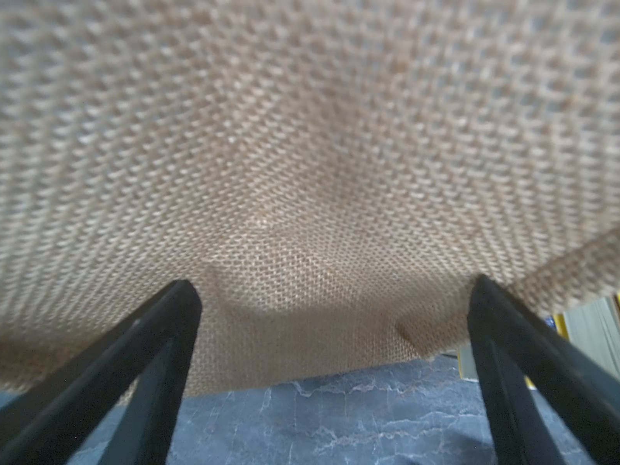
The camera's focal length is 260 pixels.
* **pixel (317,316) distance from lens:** 4 inches
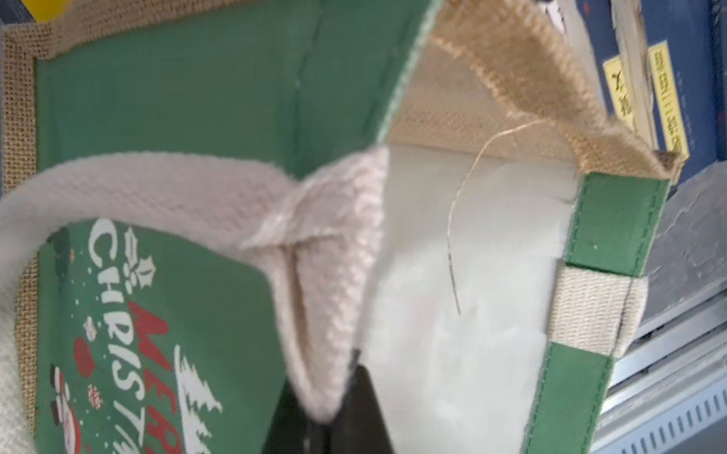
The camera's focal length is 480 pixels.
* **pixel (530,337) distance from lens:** 9 inches
